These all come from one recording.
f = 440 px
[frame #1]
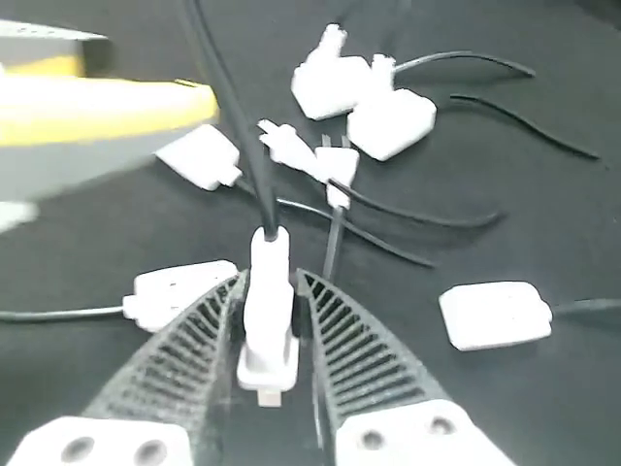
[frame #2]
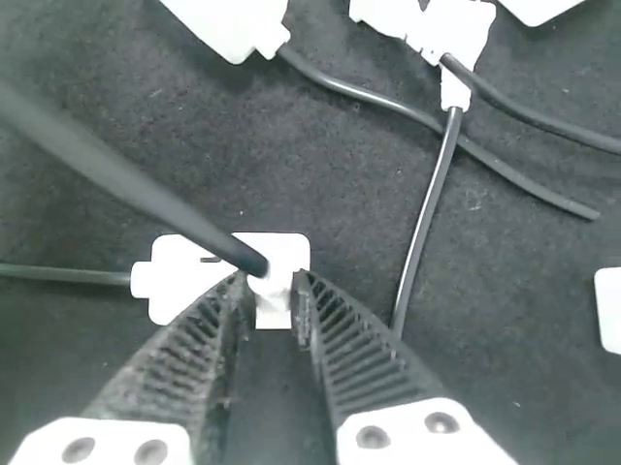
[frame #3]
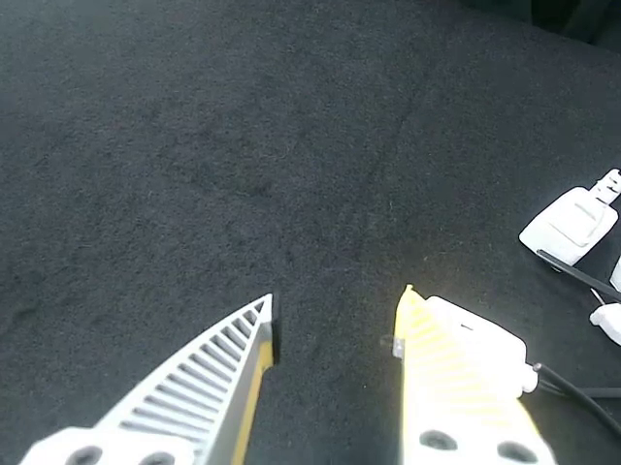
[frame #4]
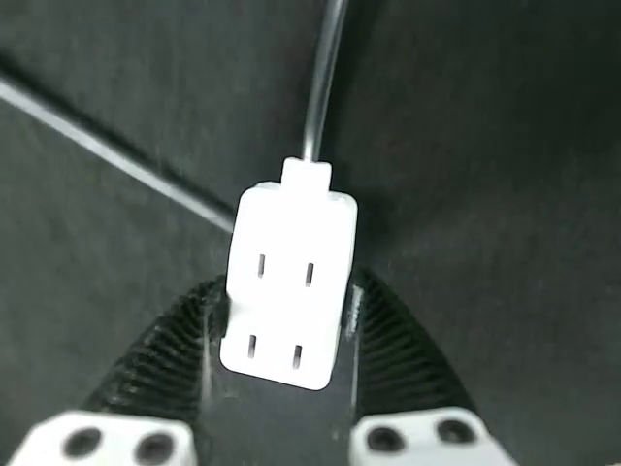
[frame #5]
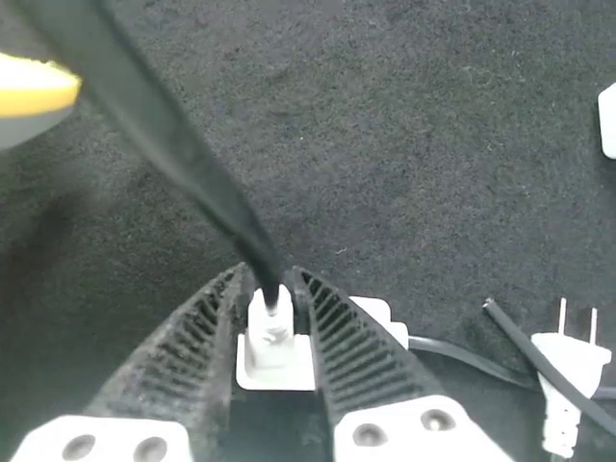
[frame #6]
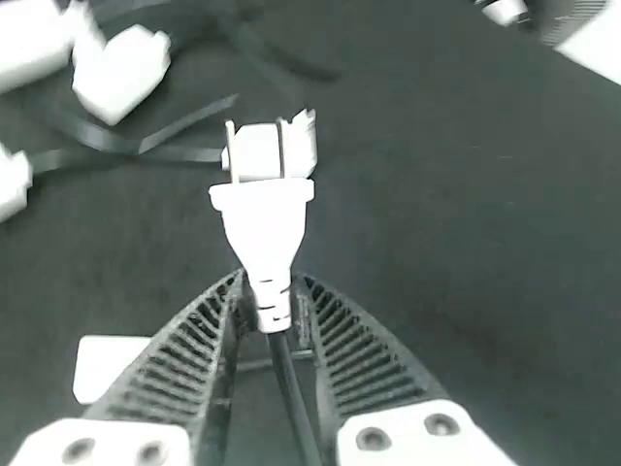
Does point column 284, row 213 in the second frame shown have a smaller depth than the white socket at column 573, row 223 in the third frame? Yes
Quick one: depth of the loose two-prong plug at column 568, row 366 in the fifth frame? Around 6 inches
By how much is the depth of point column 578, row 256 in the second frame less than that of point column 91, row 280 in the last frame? 4 inches
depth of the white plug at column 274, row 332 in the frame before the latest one Around 5 inches
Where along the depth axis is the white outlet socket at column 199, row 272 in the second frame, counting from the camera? Around 6 inches
